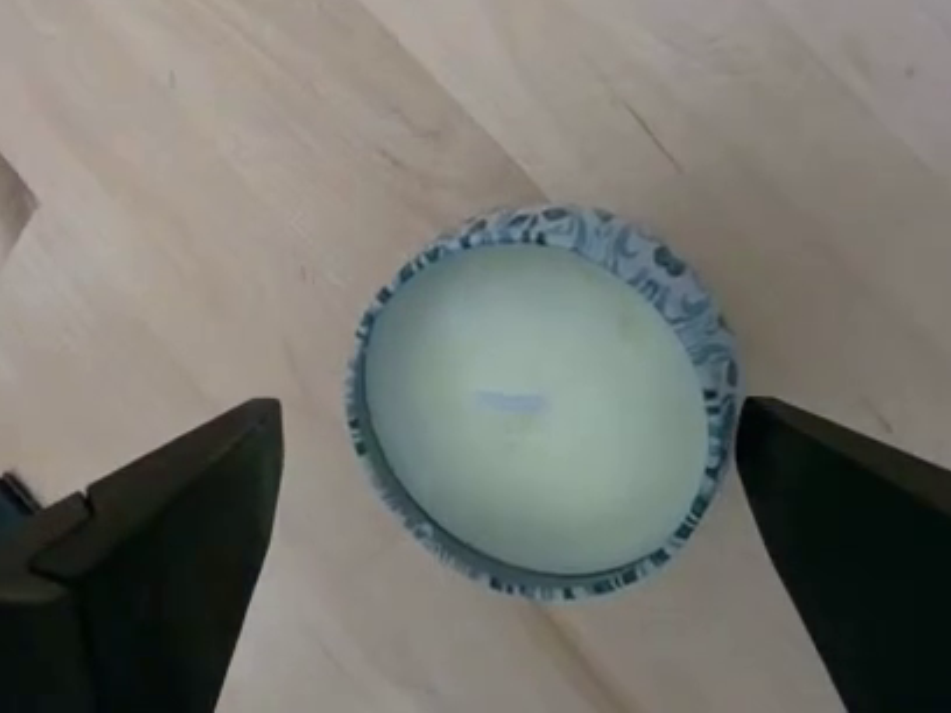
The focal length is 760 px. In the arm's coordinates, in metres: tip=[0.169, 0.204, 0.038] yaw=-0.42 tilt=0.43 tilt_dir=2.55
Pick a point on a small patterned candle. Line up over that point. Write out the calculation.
Small patterned candle: at (544, 404)
Where the gripper would land: (525, 402)
Offset right in the image ≈ 0.003 m
Offset up in the image ≈ 0.000 m
Image right, in the arm's axes = (cos(yaw), sin(yaw)) = (cos(-0.42), sin(-0.42)) = (0.913, -0.408)
Image up, in the arm's axes = (-sin(yaw), cos(yaw)) = (0.408, 0.913)
Move = offset right × image right + offset up × image up = 0.003 × (0.913, -0.408) + 0.000 × (0.408, 0.913) = (0.003, -0.001) m
Target = tip + move = (0.169, 0.204) + (0.003, -0.001) = (0.172, 0.203) m
Length of the move = √(0.003² + (-0.001)²) = 0.003 m
Lined up before the move (within 0.02 m)? 0.003 < 0.02, so yes
